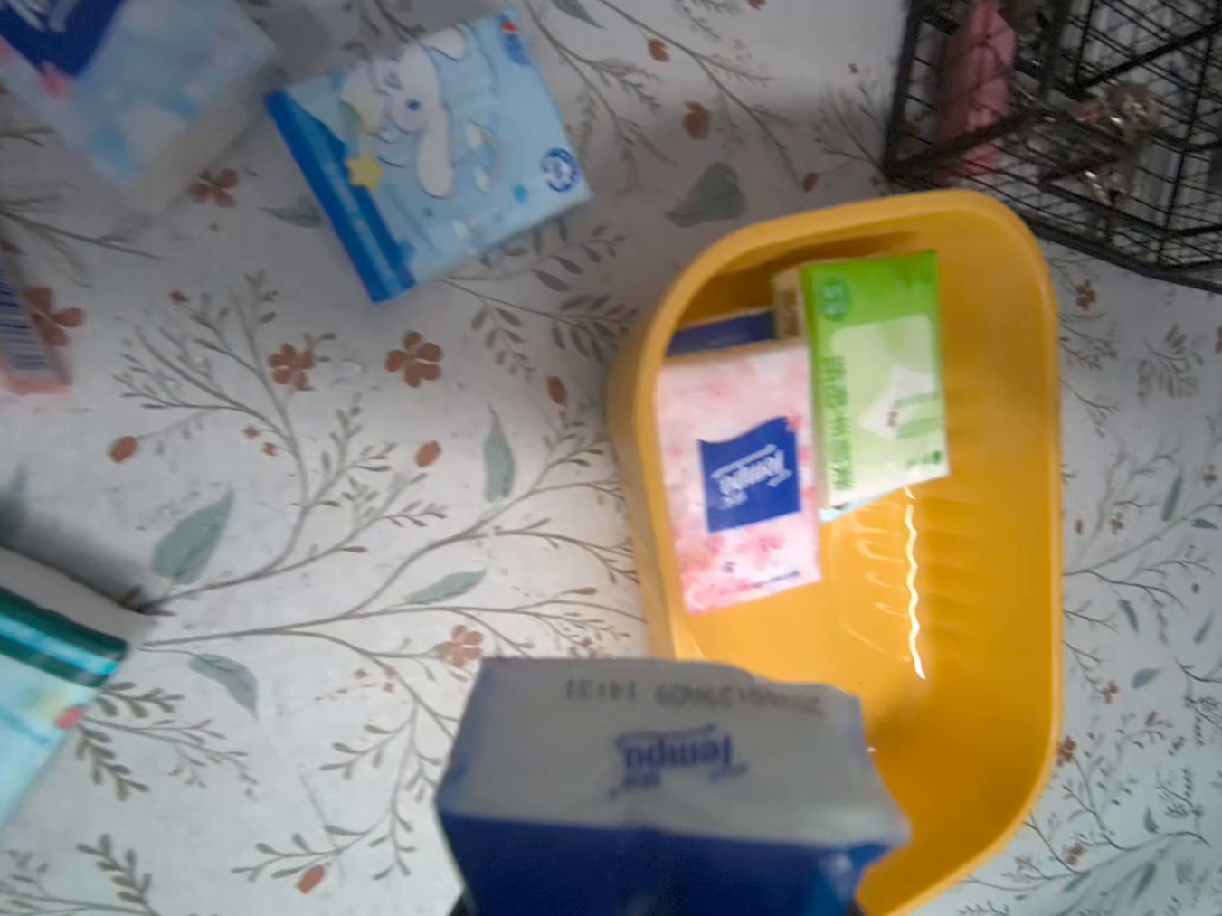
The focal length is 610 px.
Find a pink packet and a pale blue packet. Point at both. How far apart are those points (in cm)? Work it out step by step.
Pink packet: at (732, 401), depth ≈ 17.7 cm
Pale blue packet: at (431, 145), depth ≈ 16.7 cm
Gap in the image plane ≈ 10.6 cm
Depth gap = 17.7 - 16.7 = 1.0 cm
Distance = √(gap in the image plane² + depth gap²) = √(10.6² + 1.0²) = 10.6 cm
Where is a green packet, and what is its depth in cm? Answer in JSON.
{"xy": [865, 306], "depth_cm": 18.9}
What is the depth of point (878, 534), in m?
0.280
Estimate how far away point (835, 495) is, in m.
0.197
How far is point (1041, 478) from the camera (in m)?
0.228
